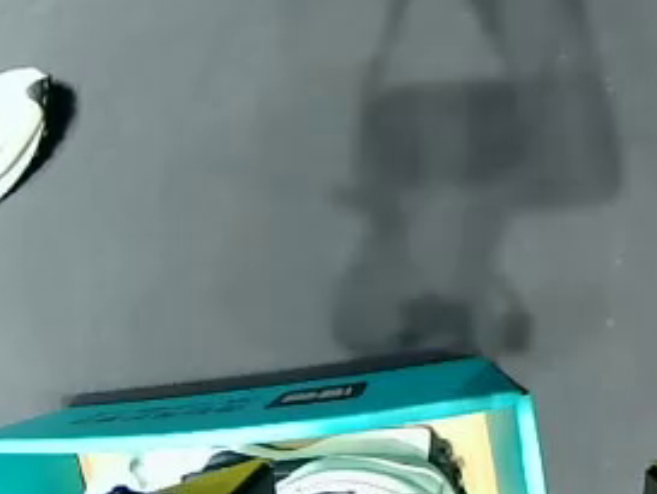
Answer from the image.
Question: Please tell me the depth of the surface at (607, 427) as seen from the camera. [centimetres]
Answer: The camera is 32.0 centimetres from the surface at (607, 427).

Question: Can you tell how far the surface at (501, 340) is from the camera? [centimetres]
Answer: It's 34.2 centimetres away.

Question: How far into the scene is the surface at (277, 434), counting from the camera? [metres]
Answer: The camera is 0.226 metres from the surface at (277, 434).

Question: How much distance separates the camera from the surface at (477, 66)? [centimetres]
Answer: That's 36.6 centimetres.

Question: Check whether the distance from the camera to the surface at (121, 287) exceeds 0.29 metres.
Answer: Yes

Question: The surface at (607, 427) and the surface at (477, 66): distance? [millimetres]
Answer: Straight line: 296 millimetres.

